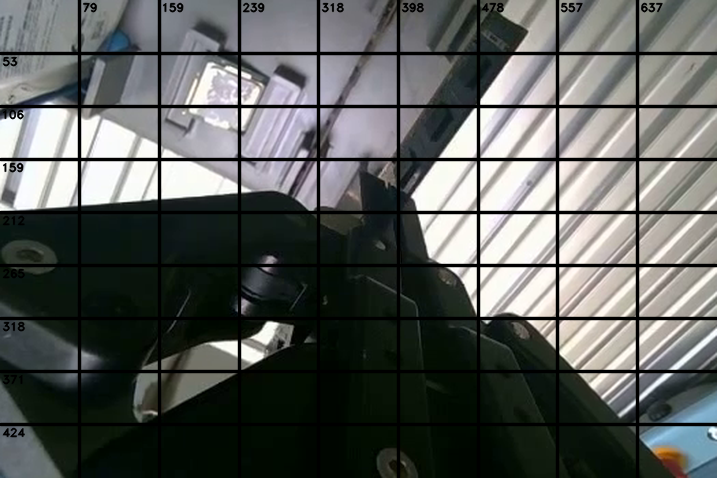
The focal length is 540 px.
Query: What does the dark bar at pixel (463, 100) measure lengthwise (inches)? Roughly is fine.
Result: 2
